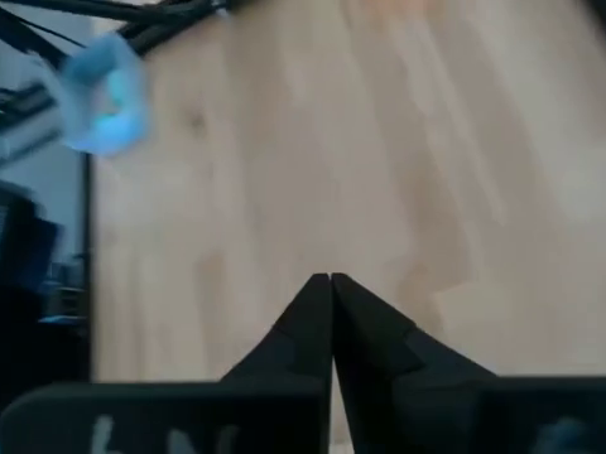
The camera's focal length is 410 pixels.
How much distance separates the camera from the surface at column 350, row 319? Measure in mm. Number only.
82
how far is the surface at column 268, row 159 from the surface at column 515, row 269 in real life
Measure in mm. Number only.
323
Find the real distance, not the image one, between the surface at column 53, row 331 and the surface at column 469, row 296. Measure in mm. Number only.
574
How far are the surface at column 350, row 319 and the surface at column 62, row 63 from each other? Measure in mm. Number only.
815
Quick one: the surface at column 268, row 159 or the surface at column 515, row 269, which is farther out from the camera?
surface at column 268, row 159
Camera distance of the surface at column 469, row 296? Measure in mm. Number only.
409
